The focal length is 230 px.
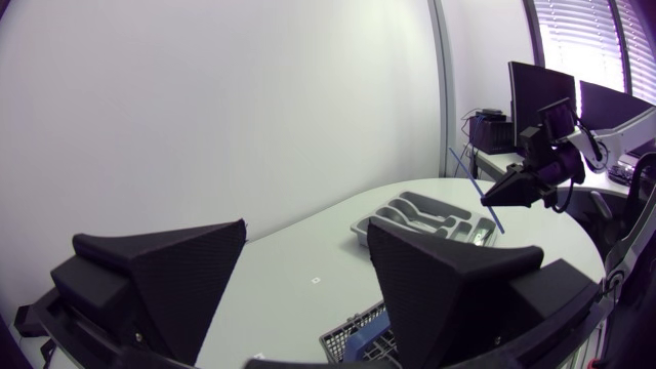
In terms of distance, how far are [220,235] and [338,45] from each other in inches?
32.88

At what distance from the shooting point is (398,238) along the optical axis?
0.07 metres

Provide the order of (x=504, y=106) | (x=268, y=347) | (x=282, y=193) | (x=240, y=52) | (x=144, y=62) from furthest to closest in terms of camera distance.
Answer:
(x=504, y=106) → (x=282, y=193) → (x=240, y=52) → (x=144, y=62) → (x=268, y=347)

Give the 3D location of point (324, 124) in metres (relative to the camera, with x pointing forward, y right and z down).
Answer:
(0.791, 0.021, -0.147)

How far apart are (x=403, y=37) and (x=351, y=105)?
512 millimetres

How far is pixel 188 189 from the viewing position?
554 millimetres

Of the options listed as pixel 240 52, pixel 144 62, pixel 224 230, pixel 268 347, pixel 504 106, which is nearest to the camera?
pixel 224 230

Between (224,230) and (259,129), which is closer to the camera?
(224,230)

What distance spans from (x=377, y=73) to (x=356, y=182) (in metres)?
0.47

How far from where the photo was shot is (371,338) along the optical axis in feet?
0.53

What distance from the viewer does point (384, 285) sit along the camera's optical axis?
0.08 m

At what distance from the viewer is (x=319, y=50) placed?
2.359 feet

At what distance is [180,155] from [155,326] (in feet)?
1.92

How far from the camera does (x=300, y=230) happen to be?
2.360 ft

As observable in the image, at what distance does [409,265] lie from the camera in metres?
0.06

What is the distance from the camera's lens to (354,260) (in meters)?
0.55

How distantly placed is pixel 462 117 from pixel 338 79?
1.22 m

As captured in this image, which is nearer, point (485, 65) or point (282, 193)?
point (282, 193)

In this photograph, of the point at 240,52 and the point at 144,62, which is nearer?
the point at 144,62

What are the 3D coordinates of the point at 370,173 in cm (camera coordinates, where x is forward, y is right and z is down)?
(98.0, 22.3, 2.7)

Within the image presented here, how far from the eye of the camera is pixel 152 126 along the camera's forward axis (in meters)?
0.47

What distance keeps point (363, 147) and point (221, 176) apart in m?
0.56

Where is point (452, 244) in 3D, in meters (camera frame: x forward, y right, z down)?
(0.058, 0.040, 0.023)
